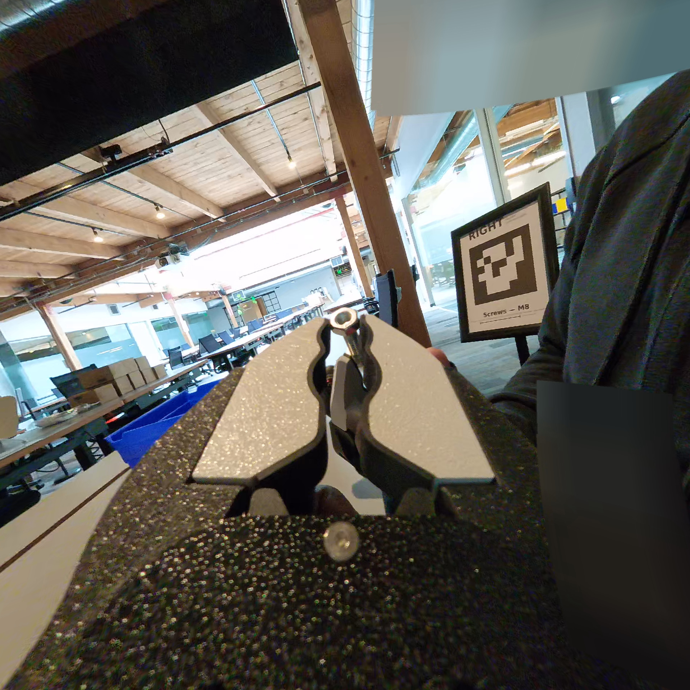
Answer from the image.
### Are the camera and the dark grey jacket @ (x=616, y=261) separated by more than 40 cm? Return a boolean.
false

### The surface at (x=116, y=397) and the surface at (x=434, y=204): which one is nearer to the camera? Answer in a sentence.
The surface at (x=116, y=397) is closer.

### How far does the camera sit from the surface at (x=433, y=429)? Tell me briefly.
Approximately 7.6 cm.

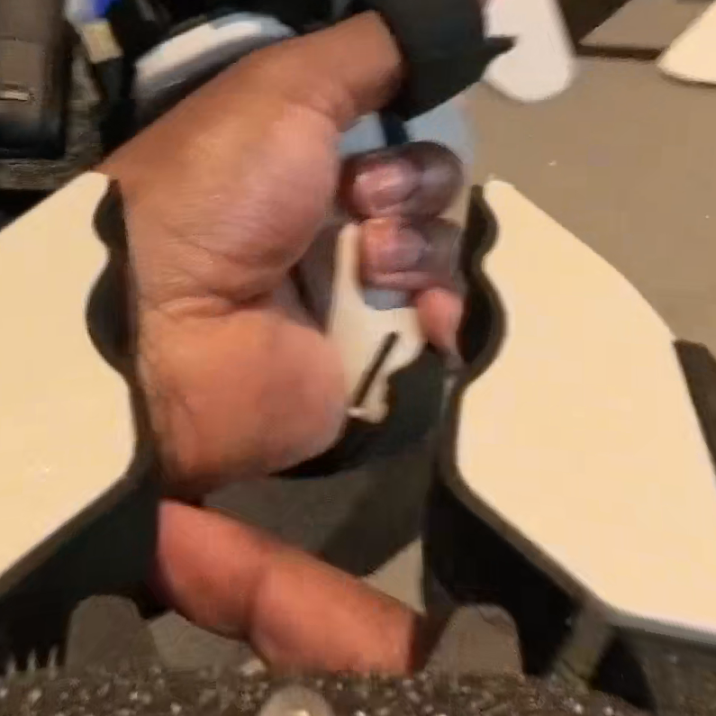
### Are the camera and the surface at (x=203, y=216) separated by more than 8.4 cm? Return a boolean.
true

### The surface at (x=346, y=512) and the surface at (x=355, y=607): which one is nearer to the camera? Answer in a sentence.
The surface at (x=355, y=607) is closer.

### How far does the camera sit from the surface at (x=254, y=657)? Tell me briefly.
Approximately 21.4 cm.

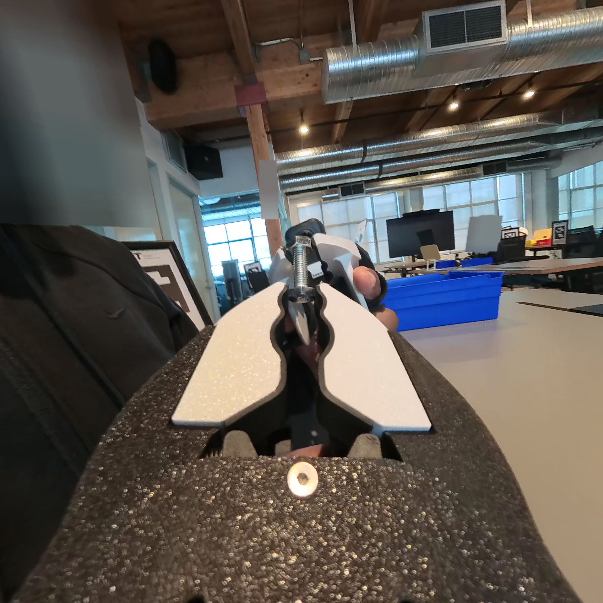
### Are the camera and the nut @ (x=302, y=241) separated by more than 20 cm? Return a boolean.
false

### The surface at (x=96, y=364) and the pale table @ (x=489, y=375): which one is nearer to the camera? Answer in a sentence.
The surface at (x=96, y=364) is closer.

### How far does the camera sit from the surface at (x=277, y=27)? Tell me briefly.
Approximately 262.3 cm.

